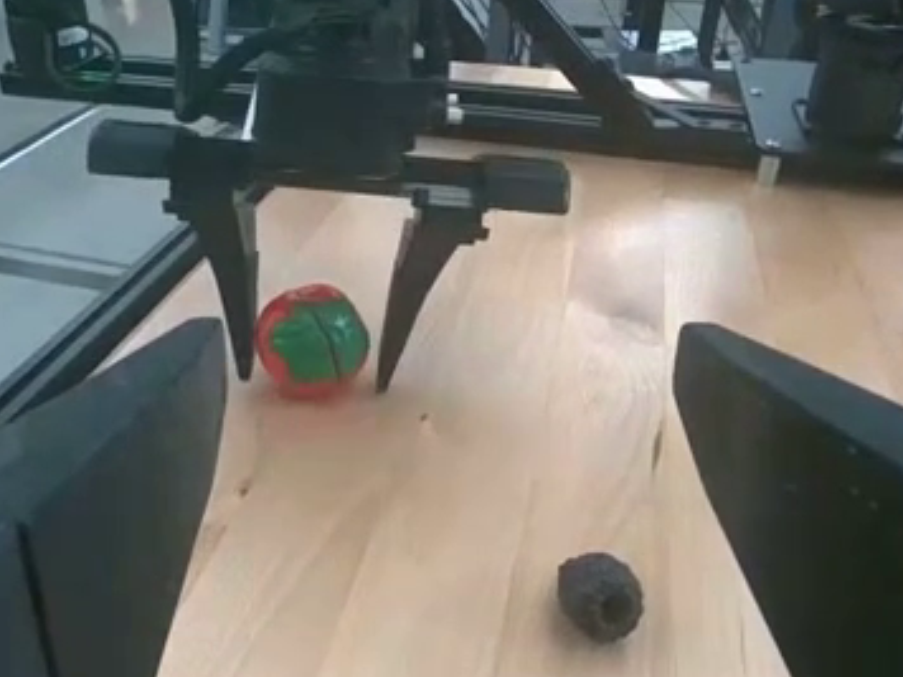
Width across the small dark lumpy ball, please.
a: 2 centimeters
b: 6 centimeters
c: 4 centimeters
a

